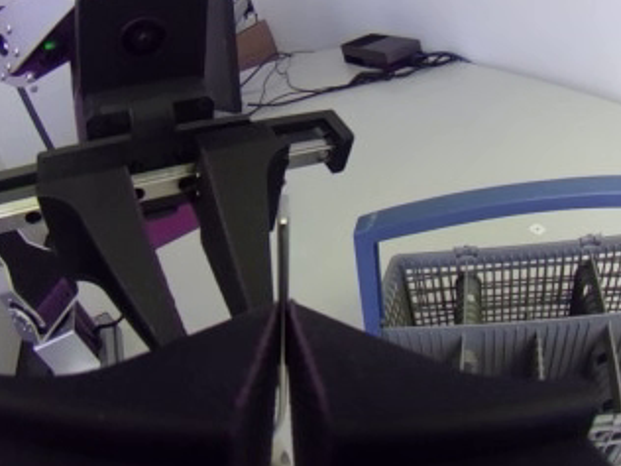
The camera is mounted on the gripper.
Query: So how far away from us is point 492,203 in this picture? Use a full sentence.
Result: In this image, the depth of point 492,203 is roughly 20 cm.
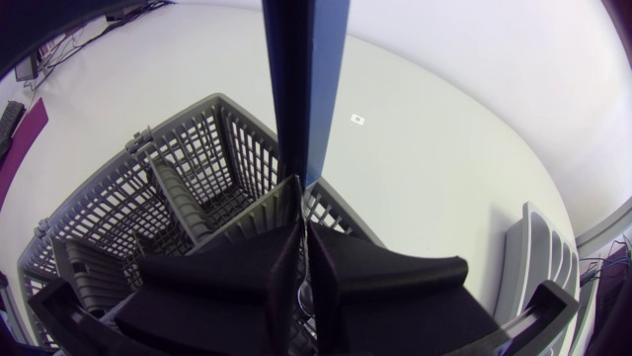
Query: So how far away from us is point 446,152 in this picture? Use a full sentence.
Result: In this image, the depth of point 446,152 is roughly 29 cm.
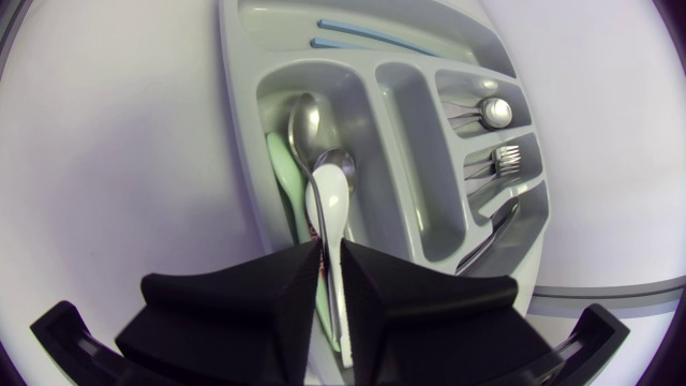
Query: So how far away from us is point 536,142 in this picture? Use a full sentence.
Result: In this image, the depth of point 536,142 is roughly 24 cm.
